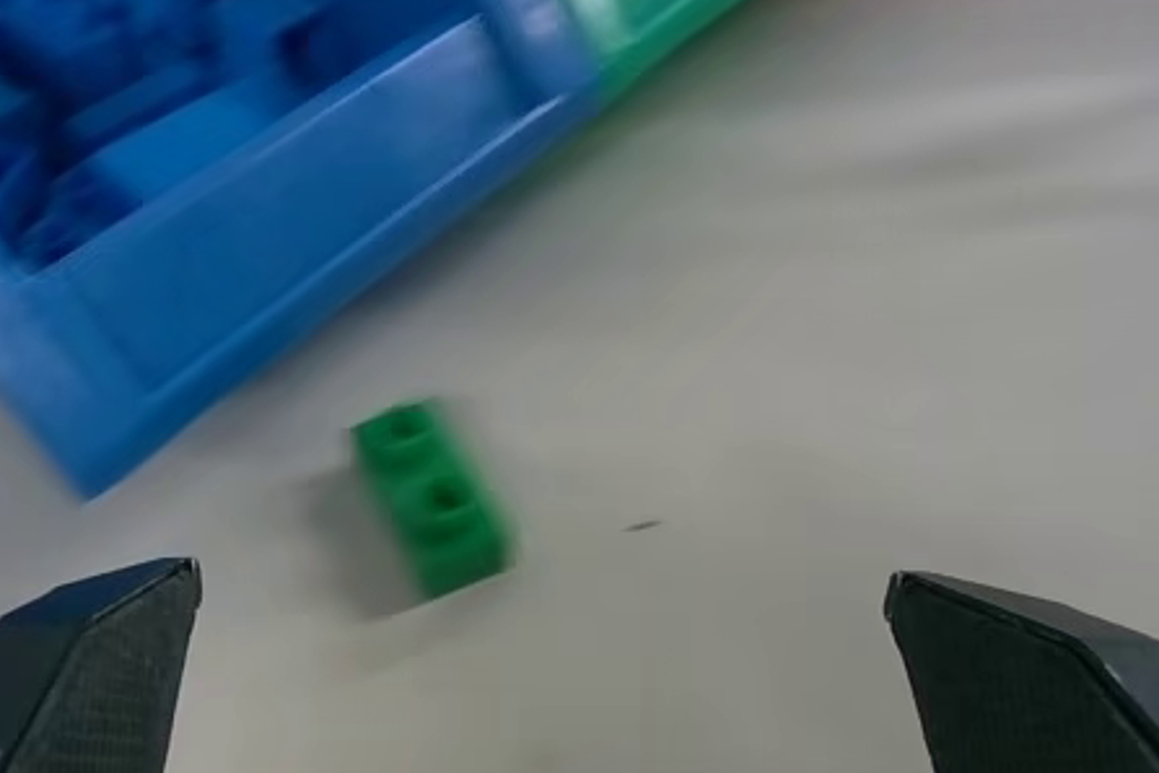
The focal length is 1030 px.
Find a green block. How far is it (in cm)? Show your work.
Pixel: (449, 525)
Endpoints: (390, 409), (476, 581)
Size in pixels = √((476 - 390)² + (581 - 409)²) = 192 px
Real size ≈ 3.4 cm
Distance = focal length × real size / size in pixels = 1030 × 3.4 / 192 = 18.2 cm
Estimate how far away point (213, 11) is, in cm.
24.8
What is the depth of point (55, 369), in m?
0.156
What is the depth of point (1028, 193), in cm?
22.6
